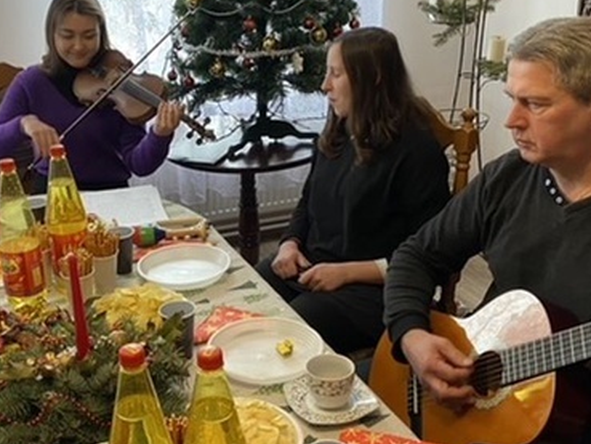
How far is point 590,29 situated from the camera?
1490mm

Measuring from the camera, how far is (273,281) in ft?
7.45

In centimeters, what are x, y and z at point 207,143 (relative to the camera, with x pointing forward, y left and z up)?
(299, 32, 29)

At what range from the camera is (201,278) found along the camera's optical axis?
171 cm

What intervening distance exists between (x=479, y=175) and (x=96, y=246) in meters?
0.80

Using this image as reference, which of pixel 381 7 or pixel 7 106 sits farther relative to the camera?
pixel 381 7

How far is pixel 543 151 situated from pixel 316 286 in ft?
2.44

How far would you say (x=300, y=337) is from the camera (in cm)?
147

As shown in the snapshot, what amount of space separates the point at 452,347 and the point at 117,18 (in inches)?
84.6

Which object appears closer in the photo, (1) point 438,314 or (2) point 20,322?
(2) point 20,322

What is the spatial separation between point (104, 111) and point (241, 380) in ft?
4.77

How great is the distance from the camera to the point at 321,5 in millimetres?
2839

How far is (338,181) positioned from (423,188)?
0.72ft

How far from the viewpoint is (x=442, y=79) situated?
3.94m

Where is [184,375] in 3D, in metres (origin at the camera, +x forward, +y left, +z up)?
(1.17, 0.16, -0.22)

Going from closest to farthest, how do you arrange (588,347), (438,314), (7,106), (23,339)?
(23,339), (588,347), (438,314), (7,106)

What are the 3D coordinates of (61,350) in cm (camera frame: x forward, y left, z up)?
(112, 33, -18)

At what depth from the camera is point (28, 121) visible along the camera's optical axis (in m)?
2.38

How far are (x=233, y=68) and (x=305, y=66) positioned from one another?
9.9 inches

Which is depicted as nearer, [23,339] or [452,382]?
[23,339]

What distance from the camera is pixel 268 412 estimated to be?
1.21 meters

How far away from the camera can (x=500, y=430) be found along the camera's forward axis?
57.7 inches

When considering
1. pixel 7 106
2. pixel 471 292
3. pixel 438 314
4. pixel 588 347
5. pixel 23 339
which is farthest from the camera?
pixel 471 292
